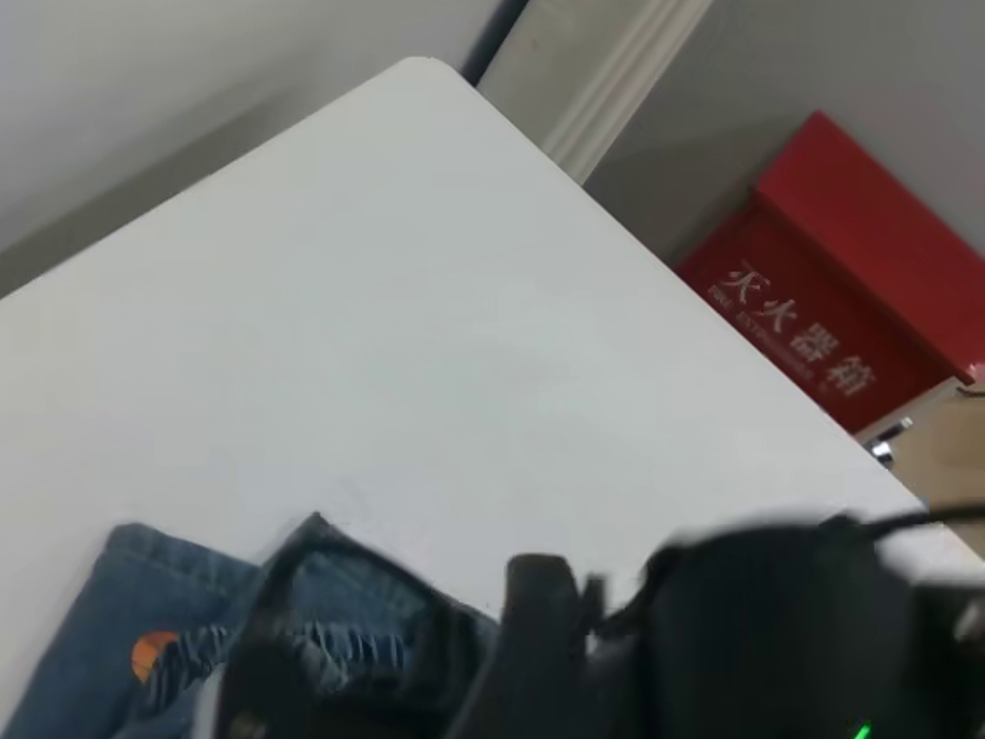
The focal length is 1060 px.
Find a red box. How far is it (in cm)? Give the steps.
Pixel: (849, 282)
Edges: (751, 196), (950, 376)
Apparent span = √((950 − 751)² + (376 − 196)²) = 268 px
Real span ≈ 33.5 cm
Distance from the camera = focal length × real span / apparent span = 1060 × 33.5 / 268 = 132.5 cm
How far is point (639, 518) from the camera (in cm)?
66.2
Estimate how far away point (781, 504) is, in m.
0.717
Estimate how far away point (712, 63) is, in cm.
150.8
